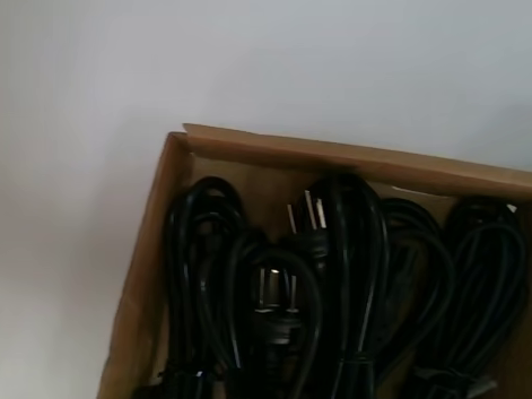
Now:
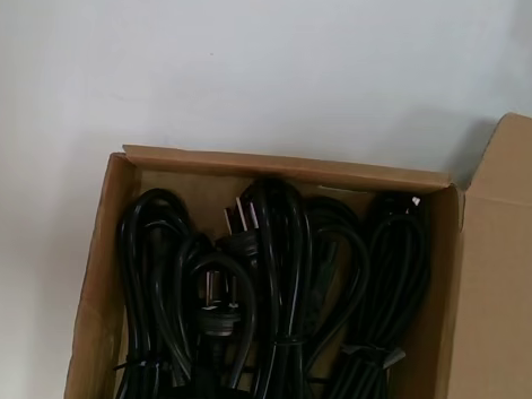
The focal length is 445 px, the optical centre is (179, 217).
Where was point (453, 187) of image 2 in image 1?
out of view
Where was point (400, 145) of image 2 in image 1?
[488, 146]
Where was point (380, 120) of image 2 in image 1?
[466, 117]
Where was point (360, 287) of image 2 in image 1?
[442, 303]
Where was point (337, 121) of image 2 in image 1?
[417, 116]
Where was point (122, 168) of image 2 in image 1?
[177, 151]
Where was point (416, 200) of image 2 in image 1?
[512, 208]
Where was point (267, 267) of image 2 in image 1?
[338, 271]
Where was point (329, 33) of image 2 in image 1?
[413, 18]
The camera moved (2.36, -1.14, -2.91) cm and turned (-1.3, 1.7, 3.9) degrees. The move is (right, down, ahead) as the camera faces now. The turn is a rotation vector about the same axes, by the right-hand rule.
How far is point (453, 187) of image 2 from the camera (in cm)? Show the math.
Same point in image 1: out of view, so can't triangulate
Depth ≈ 23.1 cm
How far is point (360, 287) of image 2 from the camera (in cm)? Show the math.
Same point in image 1: (442, 303)
Lens distortion: small
Corrected for the turn = (442, 303) rotated by (1.3, -1.7, -3.9) degrees = (428, 274)
Disparity in x = 428 - 360 = 68 px
Pixels from centre = 428 - 179 = 249 px
Depth = (focal length · move right - pixels from centre · move ahead) / disparity = (445 · 2.36 - 249 · (-2.91)) / 68 = (1050.2 - (-724.59)) / 68 = 1774.79 / 68 = 26.1 cm
